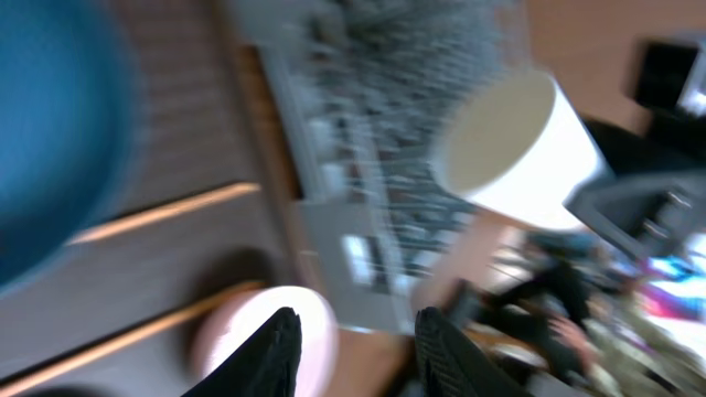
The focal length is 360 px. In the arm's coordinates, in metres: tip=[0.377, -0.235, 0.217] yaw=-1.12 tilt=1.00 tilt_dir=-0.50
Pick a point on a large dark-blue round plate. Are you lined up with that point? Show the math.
Large dark-blue round plate: at (67, 98)
Going straight down, the gripper lands at: (89, 258)
Error right in the picture ≈ -0.021 m
Error up in the picture ≈ 0.097 m
Picture right, in the arm's axes = (cos(yaw), sin(yaw)) = (cos(-1.12), sin(-1.12)) = (0.436, -0.900)
Picture up, in the arm's axes = (-sin(yaw), cos(yaw)) = (0.900, 0.436)
Move = error right · picture right + error up · picture up = -0.021 · (0.436, -0.900) + 0.097 · (0.900, 0.436) = (0.078, 0.061) m
New position = tip + move = (0.377, -0.235) + (0.078, 0.061) = (0.455, -0.174) m
Length of the move = √(0.078² + 0.061²) = 0.099 m
Lined up (within 0.02 m)? 0.099 ≥ 0.02, so no
